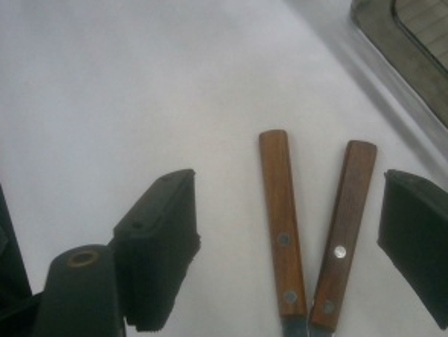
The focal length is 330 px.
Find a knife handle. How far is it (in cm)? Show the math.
Location: (273, 139)
Edge pixels: (272, 132), (293, 315)
Size in pixels = √((293 − 272)² + (315 − 132)²) = 184 px
Physical size ≈ 9.6 cm
Depth = focal length × physical size / size in pixels = 330 × 9.6 / 184 = 17.2 cm
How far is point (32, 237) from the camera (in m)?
0.192
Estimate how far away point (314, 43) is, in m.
0.213
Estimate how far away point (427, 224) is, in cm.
7.8
